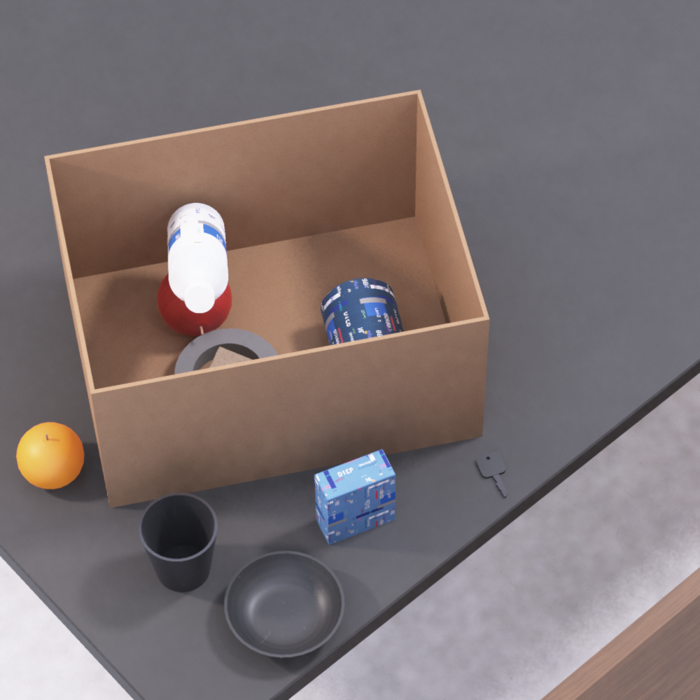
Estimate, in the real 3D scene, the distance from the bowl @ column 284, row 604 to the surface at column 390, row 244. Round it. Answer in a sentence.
The actual distance between the bowl @ column 284, row 604 and the surface at column 390, row 244 is close to 0.5 m.
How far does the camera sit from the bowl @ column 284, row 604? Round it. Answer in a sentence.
From where the picture was taken, the bowl @ column 284, row 604 is about 2.7 m away.
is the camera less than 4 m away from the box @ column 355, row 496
yes
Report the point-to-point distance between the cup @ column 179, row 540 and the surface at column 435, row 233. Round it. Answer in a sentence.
The segment joining the cup @ column 179, row 540 and the surface at column 435, row 233 has a length of 0.4 m.
